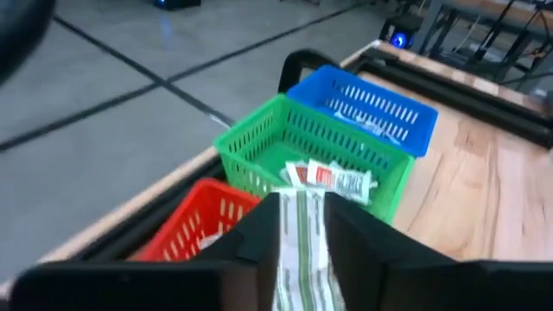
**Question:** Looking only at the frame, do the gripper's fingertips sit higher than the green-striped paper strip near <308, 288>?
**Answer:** Yes.

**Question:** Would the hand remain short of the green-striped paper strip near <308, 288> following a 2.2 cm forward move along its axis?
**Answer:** Yes.

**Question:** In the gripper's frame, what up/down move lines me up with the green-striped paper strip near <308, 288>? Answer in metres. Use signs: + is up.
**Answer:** -0.084

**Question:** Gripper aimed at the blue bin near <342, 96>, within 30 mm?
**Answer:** No.

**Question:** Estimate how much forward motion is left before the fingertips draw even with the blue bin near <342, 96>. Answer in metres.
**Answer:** 0.290

